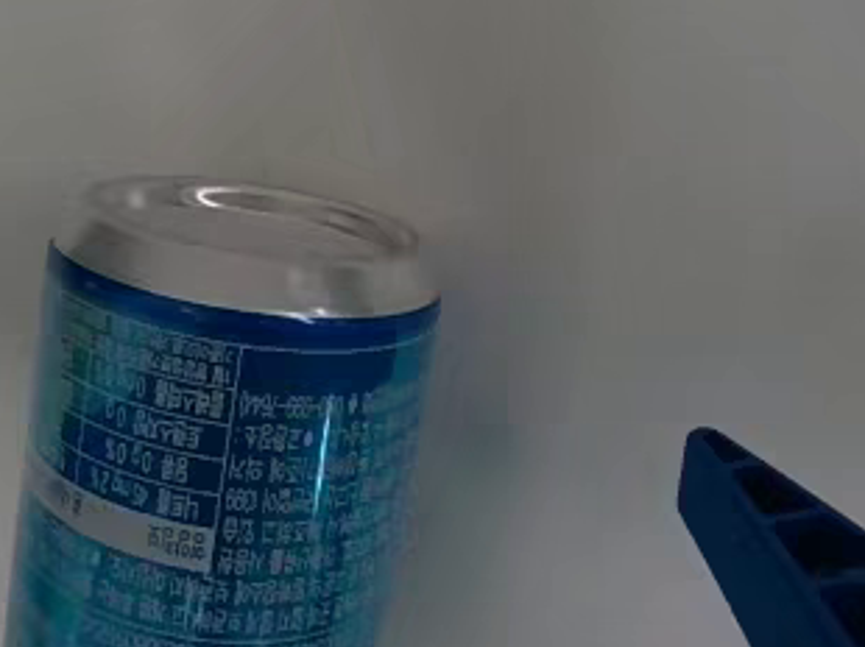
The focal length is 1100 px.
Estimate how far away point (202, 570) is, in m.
0.13
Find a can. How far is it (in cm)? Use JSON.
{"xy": [221, 450], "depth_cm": 12.7}
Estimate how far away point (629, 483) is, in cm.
16.7
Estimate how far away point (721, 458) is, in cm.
13.8
